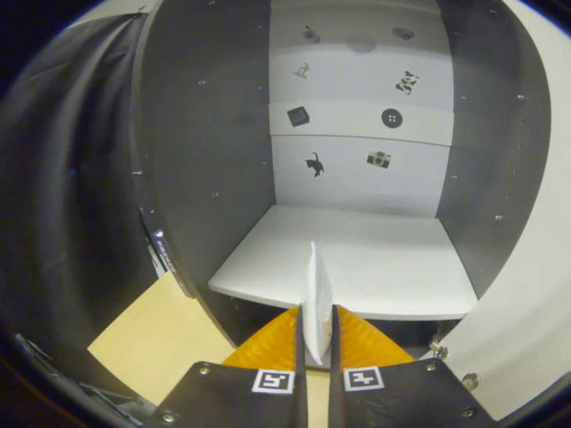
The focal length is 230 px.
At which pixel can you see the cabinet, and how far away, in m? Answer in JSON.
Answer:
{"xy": [348, 168], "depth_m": 0.418}

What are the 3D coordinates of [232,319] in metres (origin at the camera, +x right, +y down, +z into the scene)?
(-0.092, 0.195, 0.337)

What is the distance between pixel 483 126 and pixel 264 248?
0.370 m

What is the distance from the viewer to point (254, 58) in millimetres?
310

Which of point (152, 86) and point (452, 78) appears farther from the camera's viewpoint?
point (452, 78)

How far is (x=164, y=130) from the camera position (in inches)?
7.66

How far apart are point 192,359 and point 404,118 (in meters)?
0.753

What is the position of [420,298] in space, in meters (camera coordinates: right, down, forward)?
(0.153, 0.113, 0.219)

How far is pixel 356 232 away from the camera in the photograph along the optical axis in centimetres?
36.3

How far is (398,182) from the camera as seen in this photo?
39.9 cm

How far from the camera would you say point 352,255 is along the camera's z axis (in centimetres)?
30.9

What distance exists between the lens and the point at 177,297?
0.636m

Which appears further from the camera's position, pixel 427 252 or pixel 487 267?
pixel 427 252

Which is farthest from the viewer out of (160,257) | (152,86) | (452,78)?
(160,257)

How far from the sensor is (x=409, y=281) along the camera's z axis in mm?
246

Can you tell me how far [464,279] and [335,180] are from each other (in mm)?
306

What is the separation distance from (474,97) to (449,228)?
10.03 inches

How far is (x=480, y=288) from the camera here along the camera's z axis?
0.625ft
